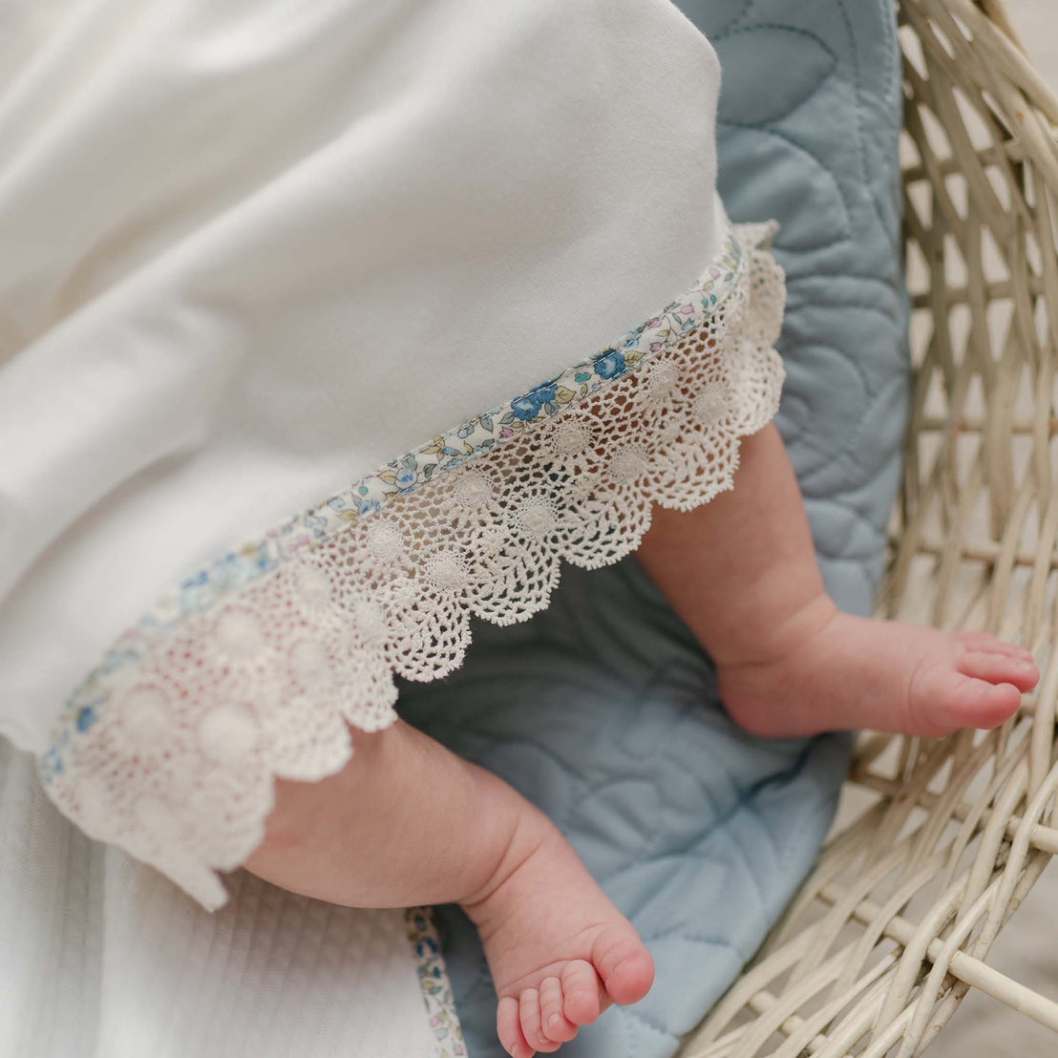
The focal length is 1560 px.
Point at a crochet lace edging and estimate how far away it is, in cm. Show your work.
Location: (410, 580)
Opposite edges: (71, 818), (780, 310)
Size in pixels = √((780 − 71)² + (818 − 310)²) = 872 px
Physical size ≈ 20.5 cm
Distance from the camera = focal length × physical size ÷ size in pixels = 1560 × 20.5 ÷ 872 = 36.7 cm
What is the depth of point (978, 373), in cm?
48.9
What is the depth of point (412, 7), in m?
0.36
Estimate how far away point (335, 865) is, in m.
0.37
